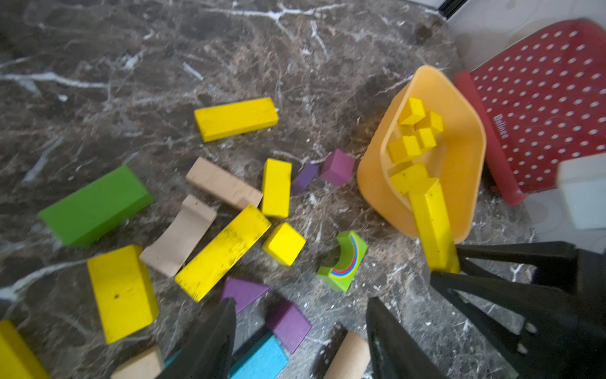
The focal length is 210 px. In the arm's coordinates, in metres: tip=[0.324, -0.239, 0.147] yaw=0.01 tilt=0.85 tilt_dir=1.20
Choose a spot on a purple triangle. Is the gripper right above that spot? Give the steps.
Purple triangle: at (245, 291)
Where the gripper would land: (252, 284)
Gap right in the picture ≈ -0.007 m
Gap up in the picture ≈ -0.005 m
Picture right, in the arm's axes = (cos(yaw), sin(yaw)) = (cos(0.01), sin(0.01)) = (1.000, 0.010)
Picture up, in the arm's axes = (-sin(yaw), cos(yaw)) = (-0.010, 1.000)
Move = gap right × picture right + gap up × picture up = -0.007 × (1.000, 0.010) + (-0.005) × (-0.010, 1.000) = (-0.007, -0.005) m
New position = tip + move = (0.324, -0.239) + (-0.007, -0.005) = (0.317, -0.244) m
Length of the move = √((-0.007)² + (-0.005)²) = 0.009 m
Lined up (within 0.02 m)? 0.009 < 0.02, so yes
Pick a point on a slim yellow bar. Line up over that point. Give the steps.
Slim yellow bar: at (199, 277)
Where the gripper would land: (252, 284)
Gap right in the picture ≈ -0.046 m
Gap up in the picture ≈ 0.006 m
Picture right, in the arm's axes = (cos(yaw), sin(yaw)) = (cos(0.01), sin(0.01)) = (1.000, 0.010)
Picture up, in the arm's axes = (-sin(yaw), cos(yaw)) = (-0.010, 1.000)
Move = gap right × picture right + gap up × picture up = -0.046 × (1.000, 0.010) + 0.006 × (-0.010, 1.000) = (-0.046, 0.006) m
New position = tip + move = (0.324, -0.239) + (-0.046, 0.006) = (0.278, -0.233) m
Length of the move = √((-0.046)² + 0.006²) = 0.046 m
Lined up already (within 0.02 m)? 0.046 ≥ 0.02, so no
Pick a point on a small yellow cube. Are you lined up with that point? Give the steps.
Small yellow cube: at (285, 242)
Where the gripper would land: (252, 284)
Gap right in the picture ≈ 0.029 m
Gap up in the picture ≈ 0.036 m
Picture right, in the arm's axes = (cos(yaw), sin(yaw)) = (cos(0.01), sin(0.01)) = (1.000, 0.010)
Picture up, in the arm's axes = (-sin(yaw), cos(yaw)) = (-0.010, 1.000)
Move = gap right × picture right + gap up × picture up = 0.029 × (1.000, 0.010) + 0.036 × (-0.010, 1.000) = (0.029, 0.036) m
New position = tip + move = (0.324, -0.239) + (0.029, 0.036) = (0.353, -0.203) m
Length of the move = √(0.029² + 0.036²) = 0.046 m
Lined up (within 0.02 m)? 0.046 ≥ 0.02, so no
